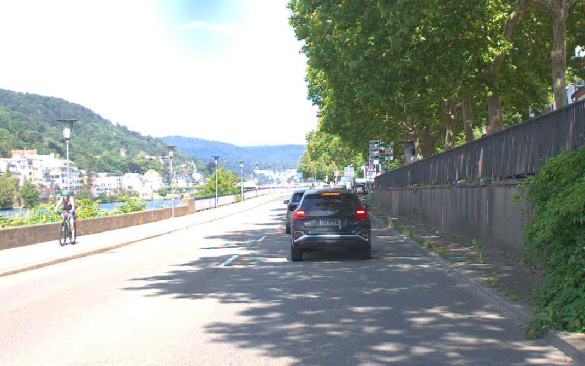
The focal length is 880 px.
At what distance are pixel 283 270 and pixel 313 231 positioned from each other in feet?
5.17

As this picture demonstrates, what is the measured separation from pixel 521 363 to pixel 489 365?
293 mm

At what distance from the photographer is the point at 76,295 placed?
14.4 metres

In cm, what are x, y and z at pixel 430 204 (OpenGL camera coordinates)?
(485, -71, -3080)

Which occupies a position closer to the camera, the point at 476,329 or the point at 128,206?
the point at 476,329

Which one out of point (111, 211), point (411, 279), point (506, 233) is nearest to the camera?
point (411, 279)

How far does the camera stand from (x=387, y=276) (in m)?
15.5

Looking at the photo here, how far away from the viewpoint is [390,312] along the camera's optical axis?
11.2 meters

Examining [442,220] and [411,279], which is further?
[442,220]

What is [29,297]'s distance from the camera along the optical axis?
14.5 metres

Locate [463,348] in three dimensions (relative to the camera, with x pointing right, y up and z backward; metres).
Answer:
(1.66, -1.53, -8.47)

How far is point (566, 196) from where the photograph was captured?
10.6 metres

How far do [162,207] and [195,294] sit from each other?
4538 centimetres

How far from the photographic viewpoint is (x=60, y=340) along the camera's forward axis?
32.1 ft

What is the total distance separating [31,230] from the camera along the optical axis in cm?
2942

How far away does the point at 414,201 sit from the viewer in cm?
3678

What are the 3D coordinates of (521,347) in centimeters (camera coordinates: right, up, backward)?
(223, -152, -843)

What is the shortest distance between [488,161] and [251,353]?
12.6 m

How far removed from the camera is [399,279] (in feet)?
48.7

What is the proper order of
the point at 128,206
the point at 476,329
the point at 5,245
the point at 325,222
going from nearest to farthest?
the point at 476,329 < the point at 325,222 < the point at 5,245 < the point at 128,206

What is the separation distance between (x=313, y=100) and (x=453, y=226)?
53.0m

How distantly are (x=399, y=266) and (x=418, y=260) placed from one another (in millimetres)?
1793

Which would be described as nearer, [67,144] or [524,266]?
[524,266]
